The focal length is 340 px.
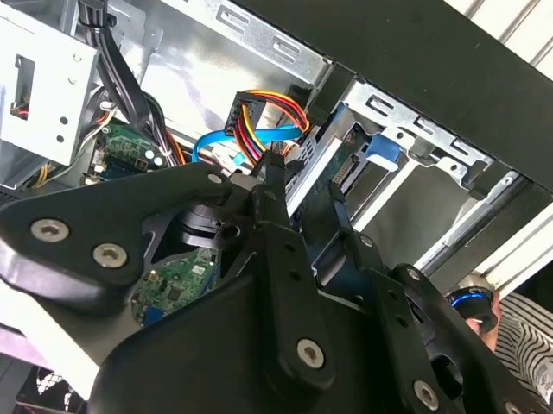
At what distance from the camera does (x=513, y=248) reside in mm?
416

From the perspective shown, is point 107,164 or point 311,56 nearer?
point 311,56

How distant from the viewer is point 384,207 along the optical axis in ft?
0.96

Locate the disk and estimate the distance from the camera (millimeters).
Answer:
(315, 168), 187 millimeters

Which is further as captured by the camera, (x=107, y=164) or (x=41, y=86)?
(x=107, y=164)

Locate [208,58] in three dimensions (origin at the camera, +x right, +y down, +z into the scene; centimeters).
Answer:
(-5.7, -12.7, 29.3)

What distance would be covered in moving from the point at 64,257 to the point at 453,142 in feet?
0.51

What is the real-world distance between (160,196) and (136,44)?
18.7 cm

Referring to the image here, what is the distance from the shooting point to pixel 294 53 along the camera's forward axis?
13.2cm

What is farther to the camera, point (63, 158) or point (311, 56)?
point (63, 158)

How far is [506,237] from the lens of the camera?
0.18 meters

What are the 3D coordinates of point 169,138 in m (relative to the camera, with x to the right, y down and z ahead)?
(-0.079, -0.051, 0.259)

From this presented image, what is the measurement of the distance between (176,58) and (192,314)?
0.913ft

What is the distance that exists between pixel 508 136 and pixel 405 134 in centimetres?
4.2

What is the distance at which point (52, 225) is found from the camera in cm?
6.7

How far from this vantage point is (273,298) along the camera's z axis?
7.2 centimetres

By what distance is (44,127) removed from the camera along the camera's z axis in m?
0.16

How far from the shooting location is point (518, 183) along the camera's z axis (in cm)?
16.6
